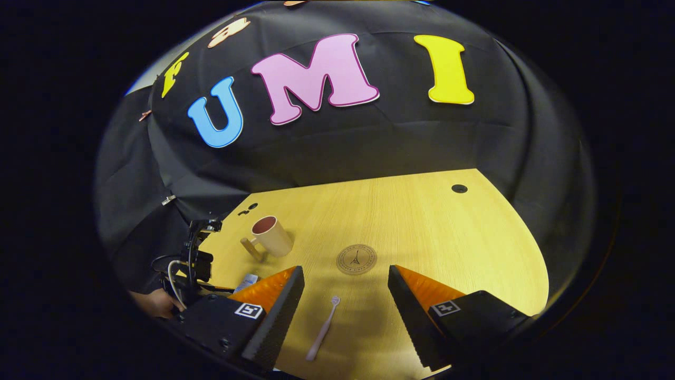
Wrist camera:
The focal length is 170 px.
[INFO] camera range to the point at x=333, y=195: 0.611m
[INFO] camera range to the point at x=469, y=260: 0.235m
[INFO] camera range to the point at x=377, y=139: 0.510m
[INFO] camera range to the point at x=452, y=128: 0.421m
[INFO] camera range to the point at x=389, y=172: 0.604m
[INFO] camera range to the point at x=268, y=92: 0.407m
